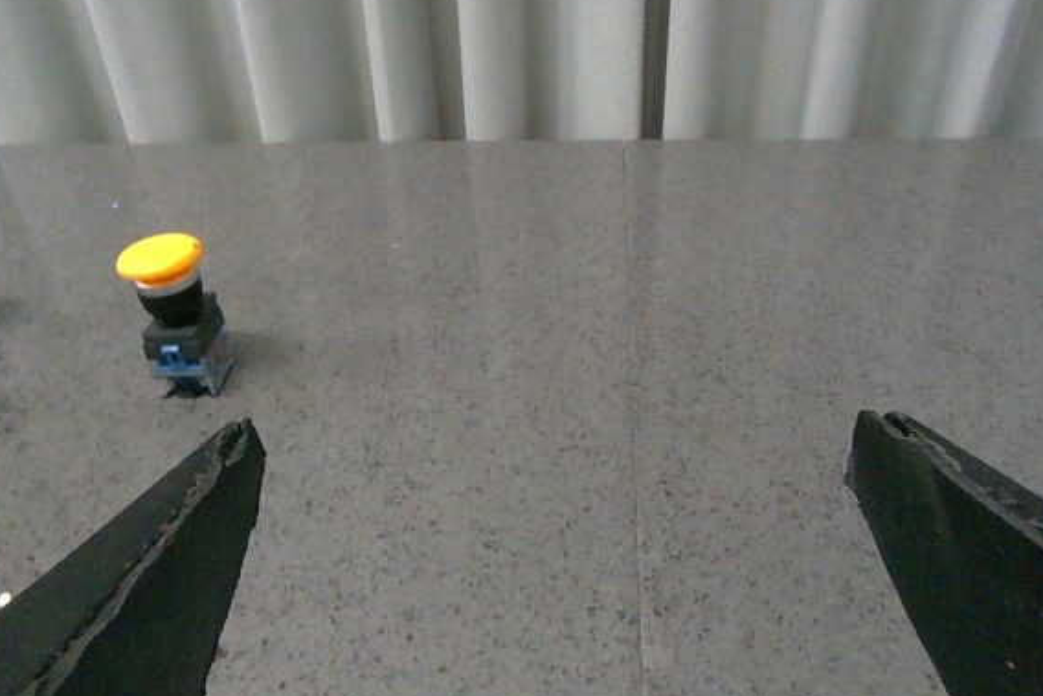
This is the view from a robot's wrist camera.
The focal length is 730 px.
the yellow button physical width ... 3.8 centimetres.
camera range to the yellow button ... 33.5 centimetres.
